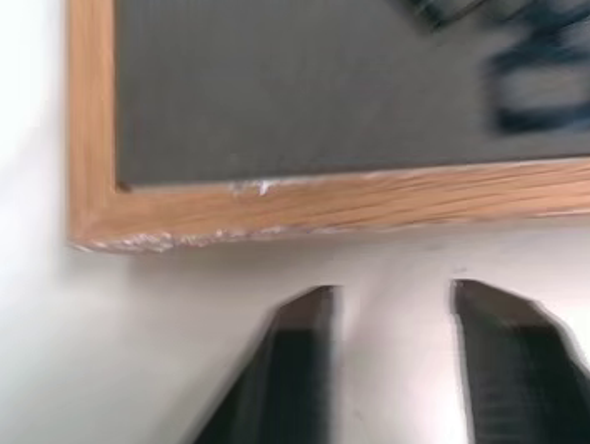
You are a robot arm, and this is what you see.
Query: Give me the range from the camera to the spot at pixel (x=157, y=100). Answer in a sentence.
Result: The depth of the spot at pixel (x=157, y=100) is 0.114 meters.
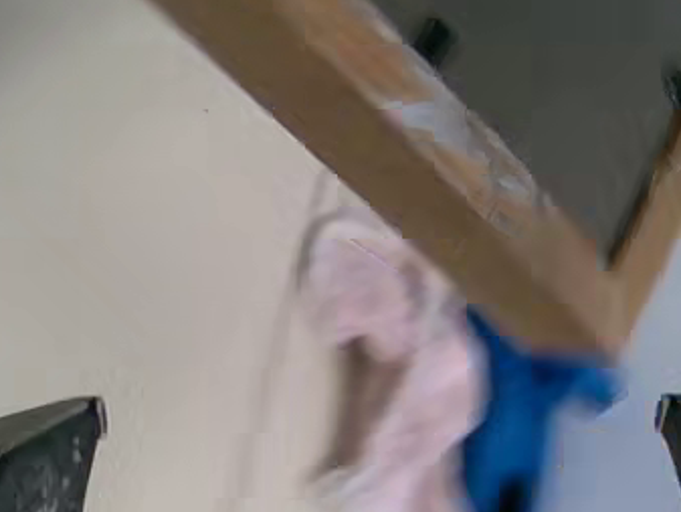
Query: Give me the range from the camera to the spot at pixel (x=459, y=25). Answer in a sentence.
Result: The depth of the spot at pixel (x=459, y=25) is 0.107 meters.
